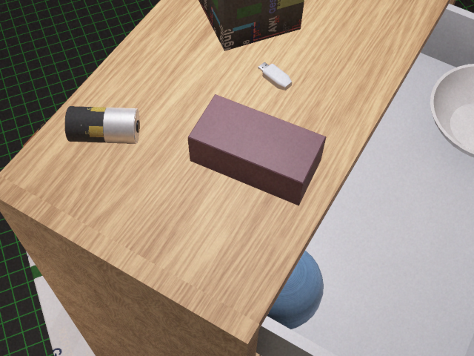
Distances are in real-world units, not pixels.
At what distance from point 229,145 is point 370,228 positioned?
0.575 ft

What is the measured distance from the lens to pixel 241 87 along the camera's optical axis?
0.495m

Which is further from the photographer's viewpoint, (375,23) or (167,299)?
(375,23)

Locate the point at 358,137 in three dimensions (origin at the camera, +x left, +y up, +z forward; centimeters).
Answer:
(-9.1, 3.0, 47.1)

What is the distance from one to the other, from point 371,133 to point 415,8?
0.457 ft

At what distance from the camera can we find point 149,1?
229.0 cm

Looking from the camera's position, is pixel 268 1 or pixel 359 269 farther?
pixel 359 269

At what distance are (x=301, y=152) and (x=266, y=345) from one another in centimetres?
14.5

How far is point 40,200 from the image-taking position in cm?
43.9

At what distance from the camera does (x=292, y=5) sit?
0.500m

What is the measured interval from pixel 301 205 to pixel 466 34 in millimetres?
283

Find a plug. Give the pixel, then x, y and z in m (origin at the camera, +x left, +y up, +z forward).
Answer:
[275,76], at (-0.031, 0.079, 0.490)

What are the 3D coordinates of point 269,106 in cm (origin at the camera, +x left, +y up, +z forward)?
(-2.5, 5.6, 48.5)

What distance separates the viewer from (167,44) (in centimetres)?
51.8

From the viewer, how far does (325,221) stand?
54.1cm

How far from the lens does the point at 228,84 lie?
0.497 meters

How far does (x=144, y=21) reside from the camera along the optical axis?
532 mm

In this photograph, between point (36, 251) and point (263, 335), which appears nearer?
point (263, 335)
